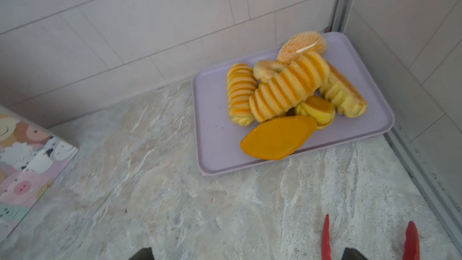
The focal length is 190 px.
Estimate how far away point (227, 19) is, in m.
0.430
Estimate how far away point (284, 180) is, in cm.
35.2
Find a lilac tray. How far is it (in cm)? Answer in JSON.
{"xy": [216, 131], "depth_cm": 41.9}
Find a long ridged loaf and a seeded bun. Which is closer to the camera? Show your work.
Long ridged loaf: at (289, 89), depth: about 32.8 cm
Seeded bun: at (302, 45), depth: about 41.6 cm
Depths: 32.8 < 41.6
Closer: long ridged loaf
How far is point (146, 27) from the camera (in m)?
0.401
